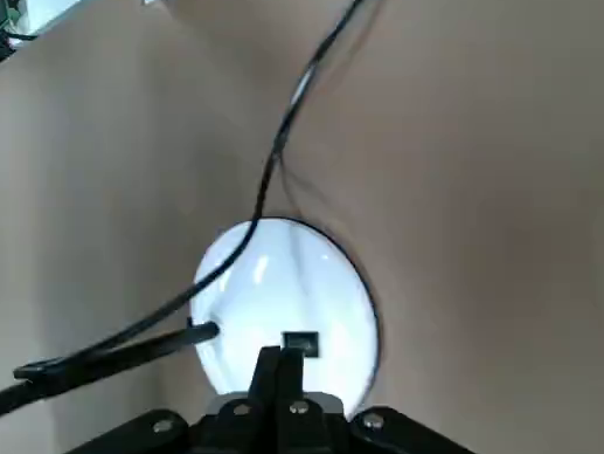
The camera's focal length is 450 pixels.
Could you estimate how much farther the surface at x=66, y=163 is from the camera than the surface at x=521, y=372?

about 188 mm

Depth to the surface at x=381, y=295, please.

about 258 mm

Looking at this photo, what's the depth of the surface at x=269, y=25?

about 284 mm

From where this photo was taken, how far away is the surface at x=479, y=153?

about 224 mm

